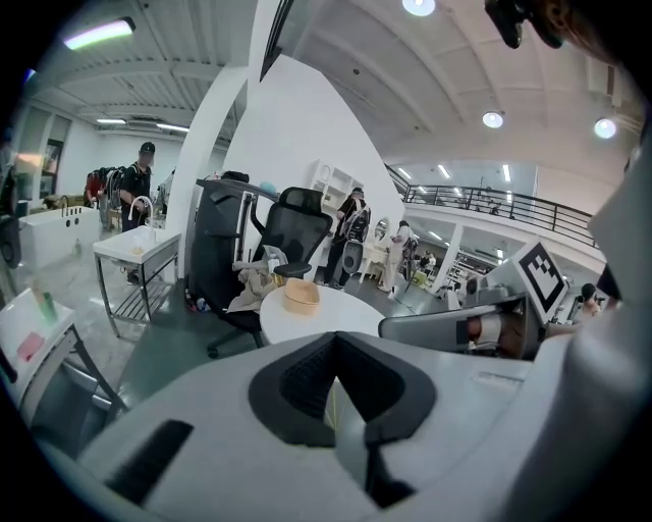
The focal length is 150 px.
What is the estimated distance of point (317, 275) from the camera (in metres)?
2.496

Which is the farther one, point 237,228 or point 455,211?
point 455,211

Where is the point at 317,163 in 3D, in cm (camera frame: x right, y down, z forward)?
(-19.3, -158.1, 228.9)

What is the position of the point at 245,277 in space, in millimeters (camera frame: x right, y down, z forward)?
(-531, 114, 900)

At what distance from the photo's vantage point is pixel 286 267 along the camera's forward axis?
653 millimetres

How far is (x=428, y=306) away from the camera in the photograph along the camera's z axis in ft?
10.437

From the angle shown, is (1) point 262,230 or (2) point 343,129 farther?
(2) point 343,129

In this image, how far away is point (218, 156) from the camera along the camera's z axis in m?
3.333

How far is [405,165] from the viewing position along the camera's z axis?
16.190 feet

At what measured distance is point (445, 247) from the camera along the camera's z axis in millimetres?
5108

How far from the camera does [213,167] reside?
3344mm

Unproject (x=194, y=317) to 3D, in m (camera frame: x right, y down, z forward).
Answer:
(-1.072, 0.460, 0.951)

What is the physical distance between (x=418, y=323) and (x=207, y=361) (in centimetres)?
116.4

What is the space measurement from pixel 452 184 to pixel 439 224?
174.1 centimetres

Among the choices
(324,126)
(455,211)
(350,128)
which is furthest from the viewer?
(455,211)

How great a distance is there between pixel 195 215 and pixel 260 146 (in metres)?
1.427

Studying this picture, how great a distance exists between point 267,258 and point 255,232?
0.295 m

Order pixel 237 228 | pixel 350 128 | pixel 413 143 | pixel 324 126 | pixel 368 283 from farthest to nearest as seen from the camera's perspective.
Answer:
1. pixel 413 143
2. pixel 368 283
3. pixel 350 128
4. pixel 324 126
5. pixel 237 228

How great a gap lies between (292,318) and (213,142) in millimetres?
1907

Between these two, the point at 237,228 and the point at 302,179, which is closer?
the point at 237,228

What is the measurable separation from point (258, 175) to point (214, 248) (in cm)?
161.0

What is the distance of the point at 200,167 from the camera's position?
3.561 ft

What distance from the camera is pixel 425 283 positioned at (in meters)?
4.901
